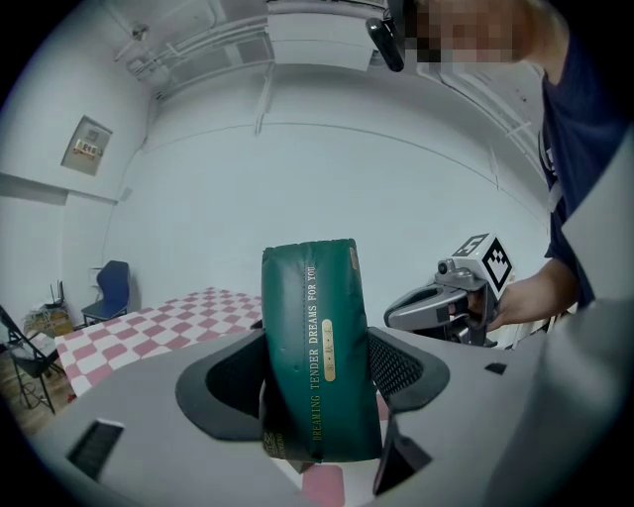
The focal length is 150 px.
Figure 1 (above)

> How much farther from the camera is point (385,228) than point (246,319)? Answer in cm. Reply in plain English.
Seen from the camera, point (385,228) lies further off than point (246,319) by about 35.1cm.
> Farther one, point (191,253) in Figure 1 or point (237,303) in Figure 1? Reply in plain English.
For point (191,253) in Figure 1 versus point (237,303) in Figure 1, the deeper object is point (191,253) in Figure 1.
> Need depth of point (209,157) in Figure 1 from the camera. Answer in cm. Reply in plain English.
Point (209,157) in Figure 1 lies at roughly 100.7cm from the camera.
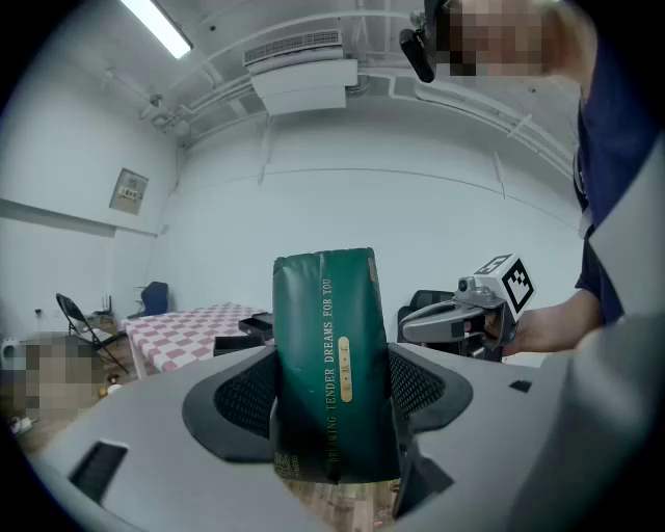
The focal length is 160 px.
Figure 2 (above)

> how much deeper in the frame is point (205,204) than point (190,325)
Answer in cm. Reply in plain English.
Point (205,204) sits deeper in the scene than point (190,325), by 88.3cm.
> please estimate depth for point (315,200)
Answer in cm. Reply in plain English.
The distance from the camera to point (315,200) comes out to 136.8cm.
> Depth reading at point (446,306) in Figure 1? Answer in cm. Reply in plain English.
Point (446,306) in Figure 1 appears at a camera distance of 13.9cm.
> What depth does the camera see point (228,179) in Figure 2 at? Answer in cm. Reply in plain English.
The range from the camera to point (228,179) in Figure 2 is 157.3cm.
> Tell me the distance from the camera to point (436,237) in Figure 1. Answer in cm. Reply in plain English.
Point (436,237) in Figure 1 appears at a camera distance of 100.0cm.
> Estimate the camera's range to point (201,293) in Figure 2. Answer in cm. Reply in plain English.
Point (201,293) in Figure 2 appears at a camera distance of 153.6cm.
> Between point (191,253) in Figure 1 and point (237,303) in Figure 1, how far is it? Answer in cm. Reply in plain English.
The distance of point (237,303) in Figure 1 from point (191,253) in Figure 1 is about 64.4cm.
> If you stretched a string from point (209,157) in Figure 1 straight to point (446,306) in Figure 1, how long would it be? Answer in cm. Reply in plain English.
Point (446,306) in Figure 1 lies at a distance from point (209,157) in Figure 1 of about 166.1cm.
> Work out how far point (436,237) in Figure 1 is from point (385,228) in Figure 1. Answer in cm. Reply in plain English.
From point (436,237) in Figure 1 to point (385,228) in Figure 1 it is 46.1cm.
